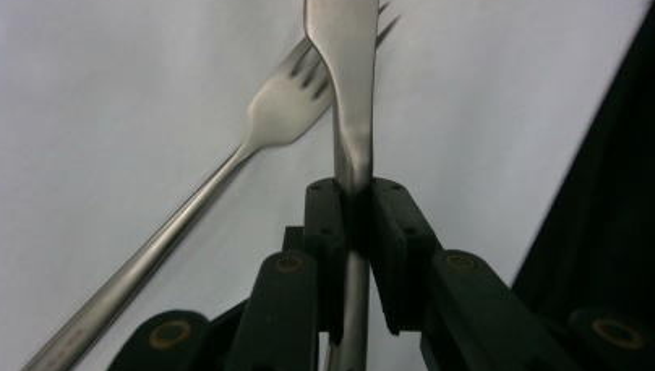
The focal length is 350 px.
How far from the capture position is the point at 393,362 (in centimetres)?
14.9

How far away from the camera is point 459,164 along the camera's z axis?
0.14 meters

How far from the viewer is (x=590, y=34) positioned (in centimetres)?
14.7

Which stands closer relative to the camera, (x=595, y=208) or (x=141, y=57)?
(x=141, y=57)

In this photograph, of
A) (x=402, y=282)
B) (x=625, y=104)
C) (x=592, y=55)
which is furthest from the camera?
(x=625, y=104)

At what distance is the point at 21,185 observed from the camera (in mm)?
123

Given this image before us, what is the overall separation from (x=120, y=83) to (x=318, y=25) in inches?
3.38

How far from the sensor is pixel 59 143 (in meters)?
0.12

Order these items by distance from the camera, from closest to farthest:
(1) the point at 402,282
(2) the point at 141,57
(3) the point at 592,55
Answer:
(1) the point at 402,282 < (2) the point at 141,57 < (3) the point at 592,55

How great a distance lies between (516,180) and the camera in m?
0.15

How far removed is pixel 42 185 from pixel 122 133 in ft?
0.11

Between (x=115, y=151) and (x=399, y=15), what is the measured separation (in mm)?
118

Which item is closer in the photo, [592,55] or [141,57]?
[141,57]

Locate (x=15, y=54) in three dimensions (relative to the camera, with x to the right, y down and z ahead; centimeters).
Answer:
(-10.8, -4.5, 11.9)

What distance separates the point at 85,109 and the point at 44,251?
0.178 feet

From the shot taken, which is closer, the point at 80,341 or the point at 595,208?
the point at 80,341

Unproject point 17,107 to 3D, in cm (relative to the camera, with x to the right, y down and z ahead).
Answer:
(-10.8, -2.7, 12.1)

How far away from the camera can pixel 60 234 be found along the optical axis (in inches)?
4.98

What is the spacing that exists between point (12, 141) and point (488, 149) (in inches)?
7.06

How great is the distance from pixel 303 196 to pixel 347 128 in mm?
54

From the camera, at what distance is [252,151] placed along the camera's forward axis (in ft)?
0.43

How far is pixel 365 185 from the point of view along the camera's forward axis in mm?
90

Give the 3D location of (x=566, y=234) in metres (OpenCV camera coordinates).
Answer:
(0.133, 0.027, 0.195)
